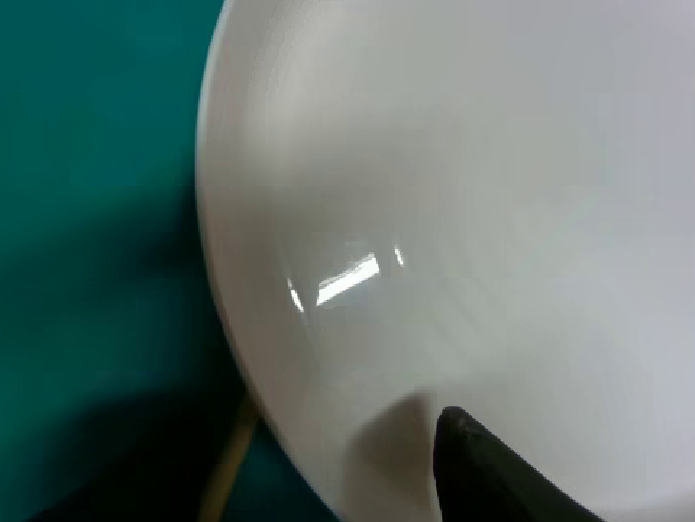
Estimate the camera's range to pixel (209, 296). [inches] About 3.9 in
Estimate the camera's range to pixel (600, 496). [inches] About 4.3 in
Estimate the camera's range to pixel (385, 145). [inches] About 4.1 in
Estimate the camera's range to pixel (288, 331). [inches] About 3.7 in
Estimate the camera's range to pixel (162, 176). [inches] About 3.9 in
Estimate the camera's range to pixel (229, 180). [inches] About 3.5 in
